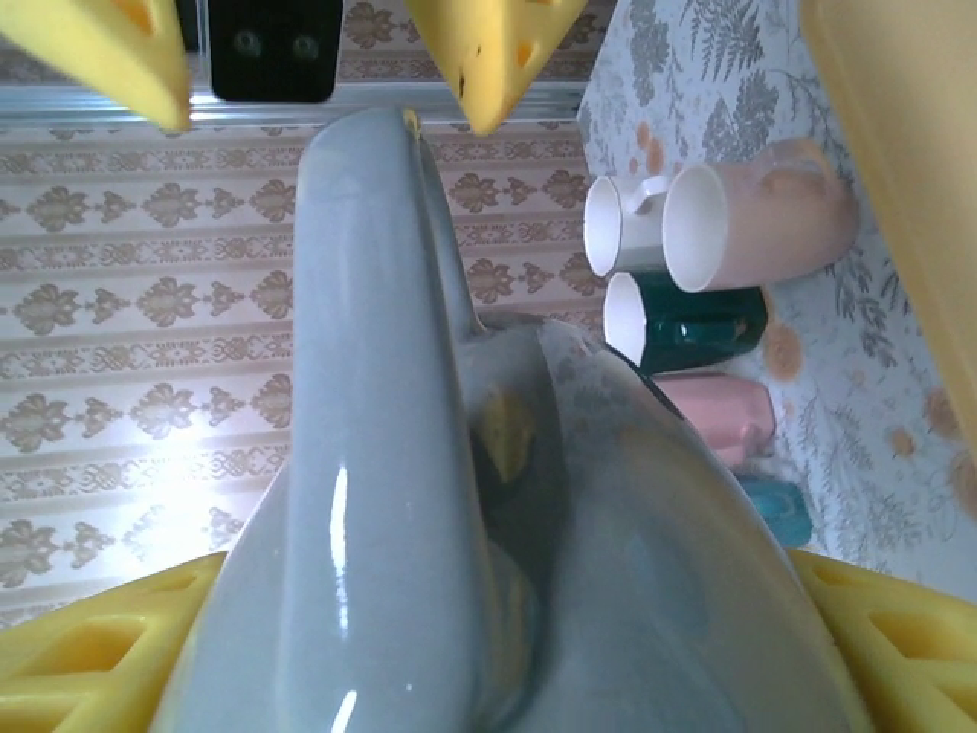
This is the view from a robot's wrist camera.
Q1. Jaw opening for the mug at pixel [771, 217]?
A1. 77 millimeters

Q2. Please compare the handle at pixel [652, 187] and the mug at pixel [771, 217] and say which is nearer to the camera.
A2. The mug

